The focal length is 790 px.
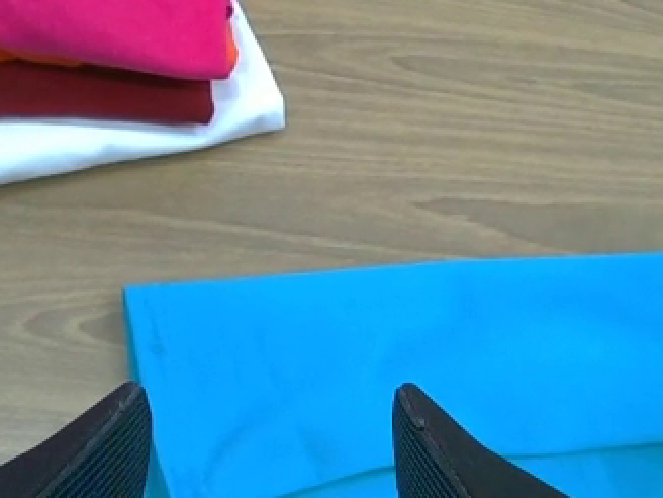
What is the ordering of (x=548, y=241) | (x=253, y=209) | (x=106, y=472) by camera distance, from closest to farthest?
(x=106, y=472)
(x=253, y=209)
(x=548, y=241)

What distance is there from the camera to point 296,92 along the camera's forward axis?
0.44m

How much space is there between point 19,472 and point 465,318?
311 mm

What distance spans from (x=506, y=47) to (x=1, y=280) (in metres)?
0.32

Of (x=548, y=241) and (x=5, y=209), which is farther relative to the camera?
(x=548, y=241)

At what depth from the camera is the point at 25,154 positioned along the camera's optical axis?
0.36m

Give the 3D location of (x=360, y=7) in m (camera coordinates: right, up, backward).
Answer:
(0.017, 0.142, -0.477)

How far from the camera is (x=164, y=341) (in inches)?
13.59

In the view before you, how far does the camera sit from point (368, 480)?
0.35 metres

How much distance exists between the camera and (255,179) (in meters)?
0.41

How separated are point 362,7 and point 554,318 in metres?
0.21

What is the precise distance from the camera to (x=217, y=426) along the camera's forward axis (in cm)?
33.7

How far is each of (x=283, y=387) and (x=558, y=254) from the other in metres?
0.18

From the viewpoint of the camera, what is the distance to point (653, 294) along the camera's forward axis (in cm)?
42.7

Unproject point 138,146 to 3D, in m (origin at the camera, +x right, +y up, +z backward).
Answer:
(-0.093, 0.049, -0.380)

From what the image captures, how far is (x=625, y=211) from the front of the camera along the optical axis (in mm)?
457

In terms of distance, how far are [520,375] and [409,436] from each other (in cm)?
27.8

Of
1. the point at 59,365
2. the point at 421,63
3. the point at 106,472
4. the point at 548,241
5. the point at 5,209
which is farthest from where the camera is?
the point at 421,63

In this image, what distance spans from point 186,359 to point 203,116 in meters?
0.12

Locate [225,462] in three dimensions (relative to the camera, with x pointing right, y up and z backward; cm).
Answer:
(-4.6, -9.1, -33.3)

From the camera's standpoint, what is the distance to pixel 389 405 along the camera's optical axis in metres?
0.36

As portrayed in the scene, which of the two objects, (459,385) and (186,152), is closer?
(459,385)

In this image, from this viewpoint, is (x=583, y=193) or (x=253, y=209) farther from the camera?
(x=583, y=193)
